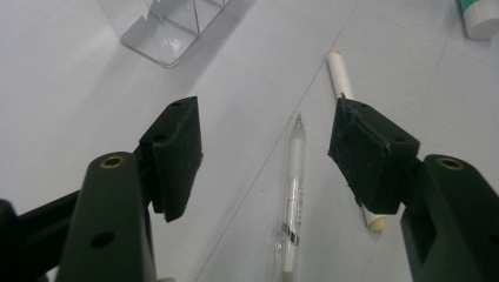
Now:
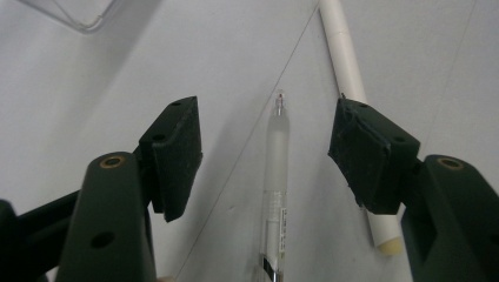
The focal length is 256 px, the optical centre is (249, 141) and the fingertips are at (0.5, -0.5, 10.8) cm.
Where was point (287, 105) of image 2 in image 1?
[304, 122]
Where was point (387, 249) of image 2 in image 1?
[377, 225]
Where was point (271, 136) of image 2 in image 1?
[292, 141]
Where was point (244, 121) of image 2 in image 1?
[273, 131]
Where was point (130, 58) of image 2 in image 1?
[195, 85]
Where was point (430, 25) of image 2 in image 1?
[407, 74]
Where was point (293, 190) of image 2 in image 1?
[307, 183]
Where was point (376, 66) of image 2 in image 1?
[368, 100]
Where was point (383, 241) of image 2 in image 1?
[373, 219]
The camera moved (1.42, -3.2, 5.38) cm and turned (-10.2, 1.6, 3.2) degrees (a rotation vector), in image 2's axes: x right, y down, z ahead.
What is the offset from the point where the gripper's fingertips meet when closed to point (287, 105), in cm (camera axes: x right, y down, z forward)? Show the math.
In image 1: (304, 122)
Lens distortion: small
Corrected for the turn = (304, 122) rotated by (10.2, -1.6, -3.2) degrees = (296, 72)
Shift in y = 72 − 105 = -33 px
Pixels from centre = 72 − 141 = -69 px
Depth = (focal length × move down − pixels from centre × move ahead) ÷ shift = (256 × (-3.2) − (-69) × 5.38) ÷ (-33) = (-819.2 − (-371.22)) ÷ (-33) = -447.98 ÷ (-33) = 13.6 cm
Right of the camera = (x − centre x) × depth ÷ focal length = (287 − 249) × 13.6 ÷ 256 = 2.0 cm
Down from the camera = (y − centre y) × depth ÷ focal length = (105 − 141) × 13.6 ÷ 256 = -1.9 cm
Offset = (right, down, depth) − fingertips = (2.0, -1.9, 13.6) − (0.5, -0.5, 10.8) = (1.5, -1.4, 2.8) cm
Would closing now pinch that exact spot? no
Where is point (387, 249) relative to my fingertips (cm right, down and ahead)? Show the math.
In image 1: (377, 225)
Lens distortion: small
Corrected for the turn = (377, 225) rotated by (10.2, -1.6, -3.2) degrees = (367, 169)
Shift in y = 169 − 249 = -80 px
Pixels from centre = 169 − 141 = 28 px
Depth = (focal length × move down − pixels from centre × move ahead) ÷ shift = (256 × (-3.2) − 28 × 5.38) ÷ (-80) = (-819.2 − 150.64) ÷ (-80) = -969.84 ÷ (-80) = 12.1 cm
Right of the camera = (x − centre x) × depth ÷ focal length = (387 − 249) × 12.1 ÷ 256 = 6.5 cm
Down from the camera = (y − centre y) × depth ÷ focal length = (249 − 141) × 12.1 ÷ 256 = 5.1 cm
Offset = (right, down, depth) − fingertips = (6.5, 5.1, 12.1) − (0.5, -0.5, 10.8) = (6.0, 5.6, 1.3) cm
Would closing now pinch that exact spot? no
